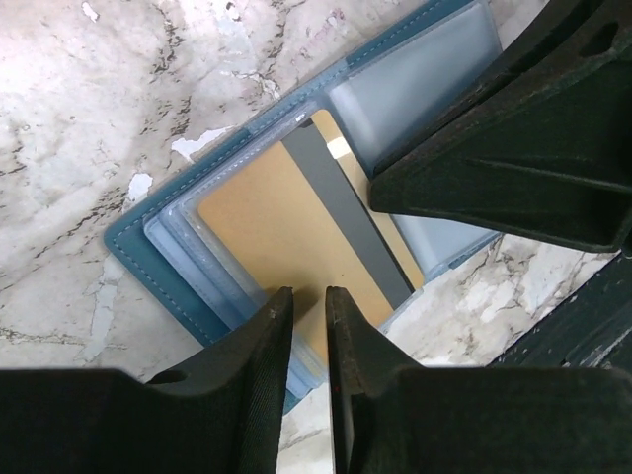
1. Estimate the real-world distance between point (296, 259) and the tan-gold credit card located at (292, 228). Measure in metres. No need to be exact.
0.01 metres
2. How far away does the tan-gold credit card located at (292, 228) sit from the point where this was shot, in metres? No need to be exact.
0.15 metres
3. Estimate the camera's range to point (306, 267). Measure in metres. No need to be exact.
0.16 metres
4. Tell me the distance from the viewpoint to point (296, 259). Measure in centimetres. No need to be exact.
15 centimetres
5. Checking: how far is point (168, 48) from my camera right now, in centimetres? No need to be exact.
13 centimetres
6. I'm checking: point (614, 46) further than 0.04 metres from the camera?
Yep
